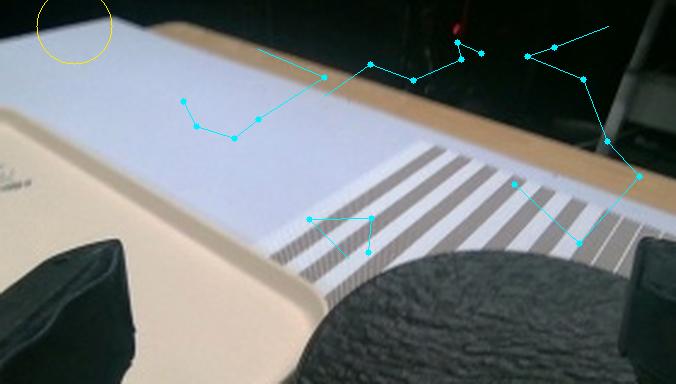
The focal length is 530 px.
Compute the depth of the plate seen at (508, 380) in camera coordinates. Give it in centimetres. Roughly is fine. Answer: 23 centimetres.
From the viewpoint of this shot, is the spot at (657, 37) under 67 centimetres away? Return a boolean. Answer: False
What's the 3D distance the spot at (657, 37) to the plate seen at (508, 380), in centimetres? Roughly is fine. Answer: 162 centimetres.
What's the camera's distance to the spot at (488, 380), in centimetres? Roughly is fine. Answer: 23 centimetres.
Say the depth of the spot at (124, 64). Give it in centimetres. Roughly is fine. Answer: 57 centimetres.
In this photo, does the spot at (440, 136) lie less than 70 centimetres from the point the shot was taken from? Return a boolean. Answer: True
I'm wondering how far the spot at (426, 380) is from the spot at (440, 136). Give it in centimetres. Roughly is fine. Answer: 27 centimetres.
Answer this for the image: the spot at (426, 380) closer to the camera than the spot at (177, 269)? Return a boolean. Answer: True
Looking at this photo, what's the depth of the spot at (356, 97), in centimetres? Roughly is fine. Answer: 53 centimetres.
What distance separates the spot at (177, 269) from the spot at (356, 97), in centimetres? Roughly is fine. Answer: 30 centimetres.
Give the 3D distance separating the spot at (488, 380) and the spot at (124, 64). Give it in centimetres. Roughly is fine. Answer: 50 centimetres.
